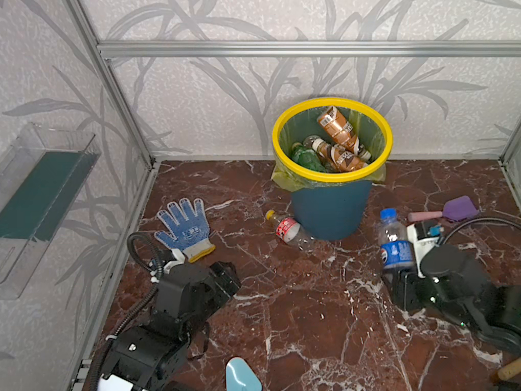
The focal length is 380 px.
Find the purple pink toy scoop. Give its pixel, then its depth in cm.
(459, 208), 110.6 cm
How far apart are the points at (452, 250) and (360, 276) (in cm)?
46.8
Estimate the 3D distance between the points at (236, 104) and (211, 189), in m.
0.270
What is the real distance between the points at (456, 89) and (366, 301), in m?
0.661
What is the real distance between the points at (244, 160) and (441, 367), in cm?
81.8
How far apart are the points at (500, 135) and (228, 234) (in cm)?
91.9
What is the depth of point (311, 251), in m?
1.017
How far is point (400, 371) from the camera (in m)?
0.821
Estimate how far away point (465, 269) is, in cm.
49.3
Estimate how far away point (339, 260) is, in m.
1.006
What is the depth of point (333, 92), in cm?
110.2
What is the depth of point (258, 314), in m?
0.905
